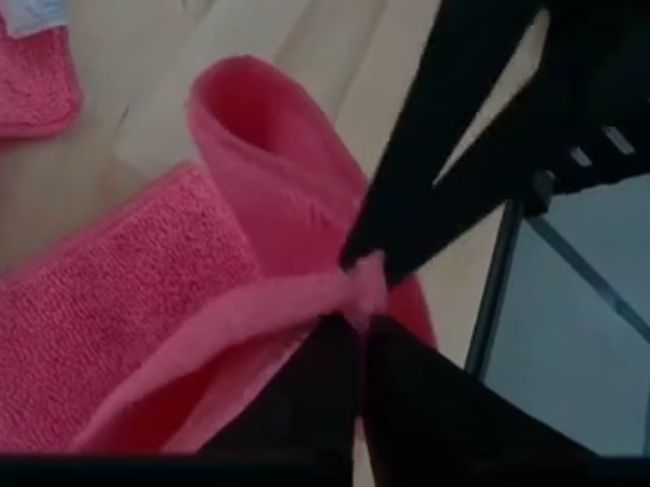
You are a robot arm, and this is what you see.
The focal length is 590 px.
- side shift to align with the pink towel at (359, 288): 0.1cm to the left
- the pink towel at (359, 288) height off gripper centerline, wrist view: 1.2cm up
